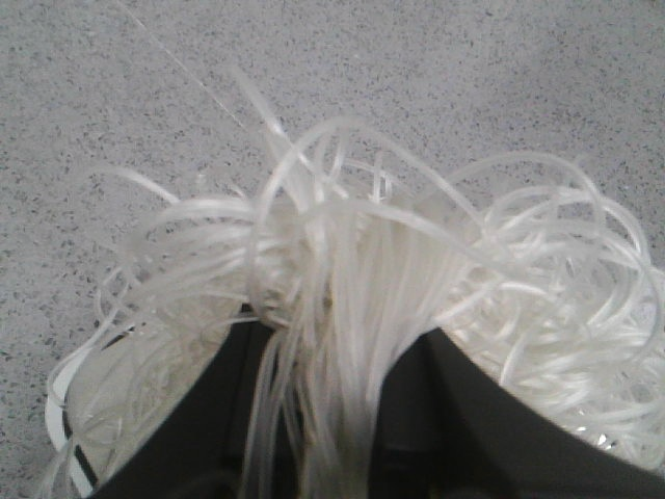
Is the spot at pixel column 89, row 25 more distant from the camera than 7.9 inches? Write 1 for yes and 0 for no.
1
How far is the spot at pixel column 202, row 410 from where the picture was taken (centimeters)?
7.8
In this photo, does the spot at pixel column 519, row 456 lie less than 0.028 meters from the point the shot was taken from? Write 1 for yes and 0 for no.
0
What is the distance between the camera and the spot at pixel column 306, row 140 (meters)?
0.258
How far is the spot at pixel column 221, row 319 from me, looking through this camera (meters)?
0.133
